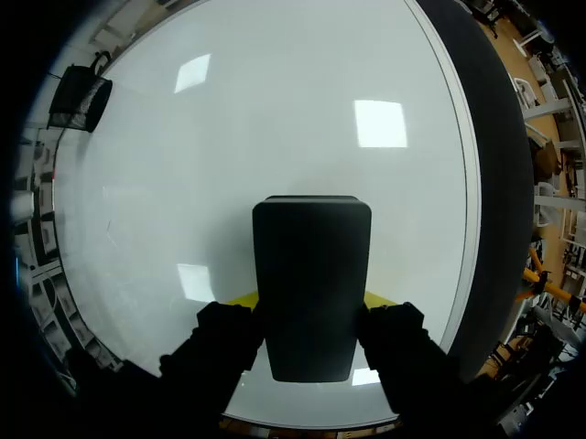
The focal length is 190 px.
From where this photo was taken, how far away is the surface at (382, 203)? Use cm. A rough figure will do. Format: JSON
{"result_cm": 10}
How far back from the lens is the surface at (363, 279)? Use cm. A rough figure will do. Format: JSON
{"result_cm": 7}
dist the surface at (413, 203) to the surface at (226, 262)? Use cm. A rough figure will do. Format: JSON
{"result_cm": 12}
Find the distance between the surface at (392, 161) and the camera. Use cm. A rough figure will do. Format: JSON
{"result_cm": 10}
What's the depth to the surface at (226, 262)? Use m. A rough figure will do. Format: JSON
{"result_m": 0.12}
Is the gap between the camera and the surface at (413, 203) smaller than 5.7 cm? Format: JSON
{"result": false}
